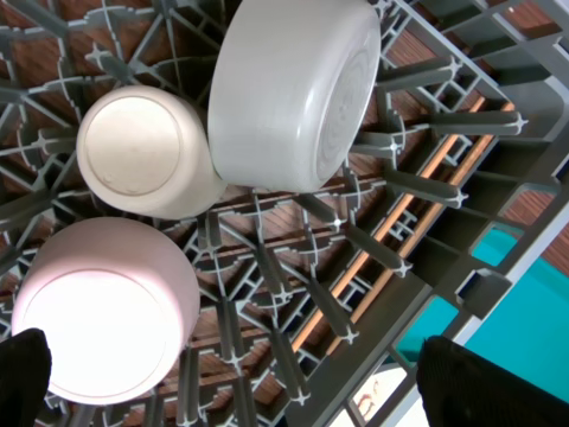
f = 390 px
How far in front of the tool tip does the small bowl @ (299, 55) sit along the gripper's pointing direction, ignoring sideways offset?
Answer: ~0.103 meters.
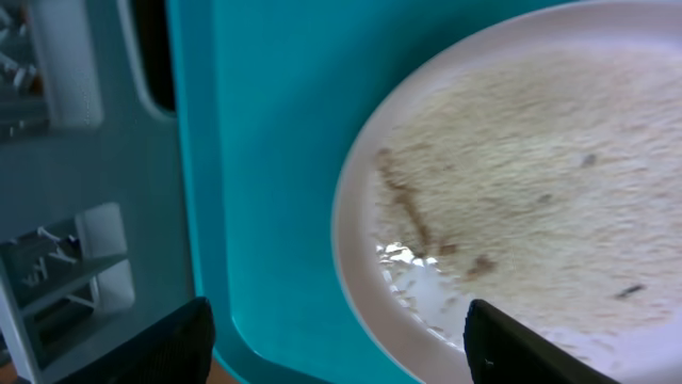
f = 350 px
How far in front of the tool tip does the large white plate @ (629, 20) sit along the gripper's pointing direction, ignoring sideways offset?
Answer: ~0.056 meters.
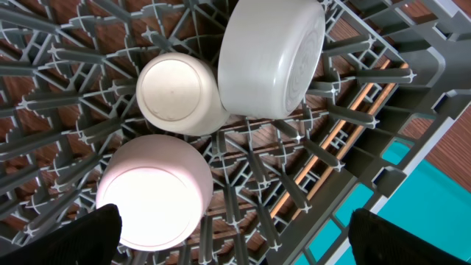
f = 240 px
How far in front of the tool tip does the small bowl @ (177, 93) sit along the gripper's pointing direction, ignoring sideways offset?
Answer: ~0.097 meters.
